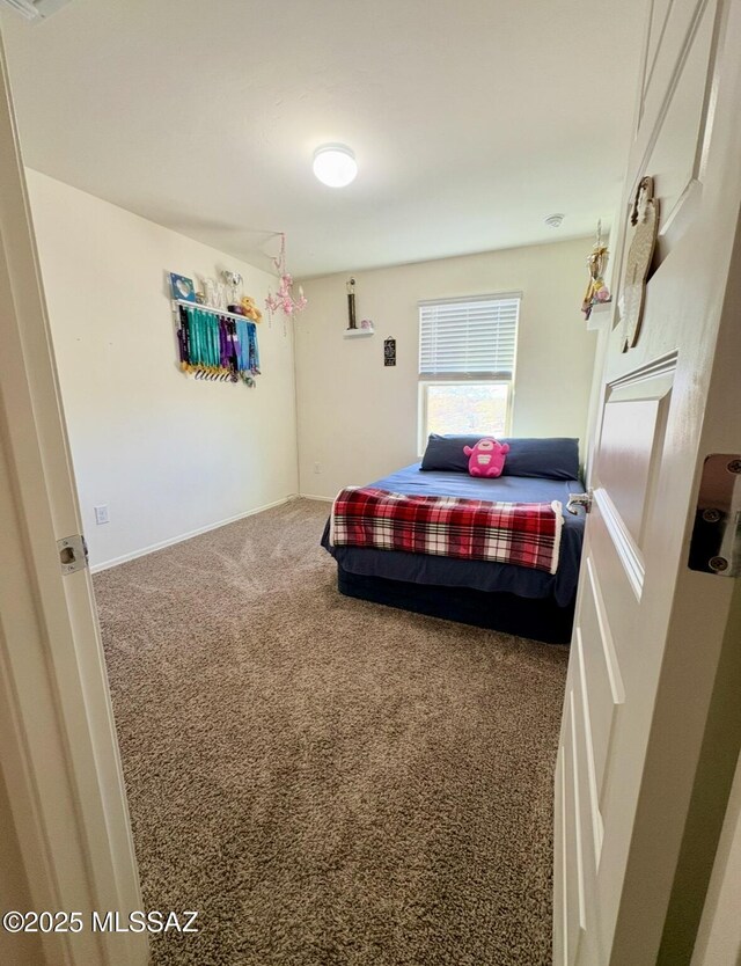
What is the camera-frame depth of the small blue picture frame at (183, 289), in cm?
310.5
